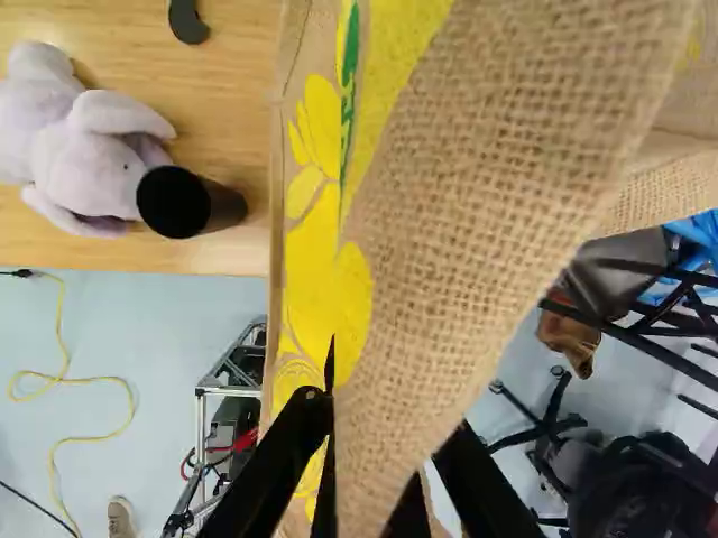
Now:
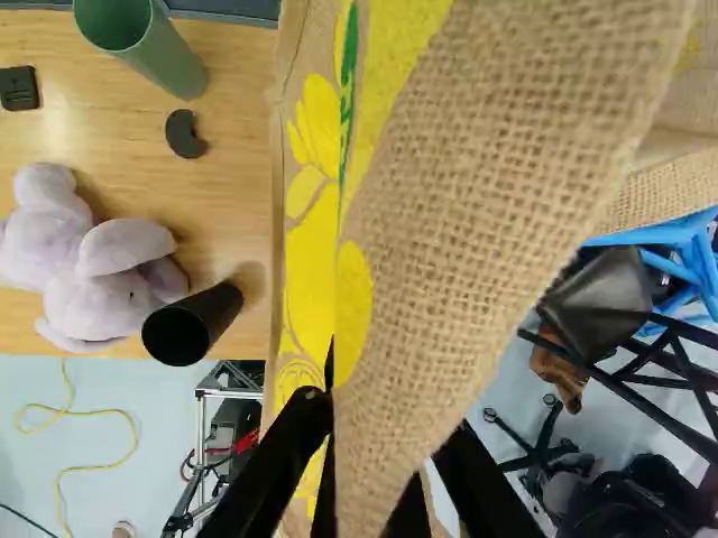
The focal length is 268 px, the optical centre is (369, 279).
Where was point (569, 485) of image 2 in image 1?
[579, 456]
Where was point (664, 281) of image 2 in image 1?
[675, 246]
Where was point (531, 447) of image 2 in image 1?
[539, 420]
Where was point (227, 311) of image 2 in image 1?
[229, 199]
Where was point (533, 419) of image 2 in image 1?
[540, 392]
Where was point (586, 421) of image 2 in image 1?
[595, 395]
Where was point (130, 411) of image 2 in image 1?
[127, 379]
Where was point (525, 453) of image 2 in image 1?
[533, 425]
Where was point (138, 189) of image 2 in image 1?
[136, 79]
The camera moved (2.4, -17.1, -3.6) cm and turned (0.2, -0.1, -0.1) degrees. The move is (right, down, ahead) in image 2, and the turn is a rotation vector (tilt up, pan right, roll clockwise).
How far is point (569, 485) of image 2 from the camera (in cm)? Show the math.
Same point in image 1: (579, 456)
Lens distortion: too large to triangulate
Depth by eye ~ 123.5 cm
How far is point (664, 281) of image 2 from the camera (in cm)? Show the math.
Same point in image 1: (675, 246)
Lens distortion: too large to triangulate
Depth by eye ~ 130.9 cm
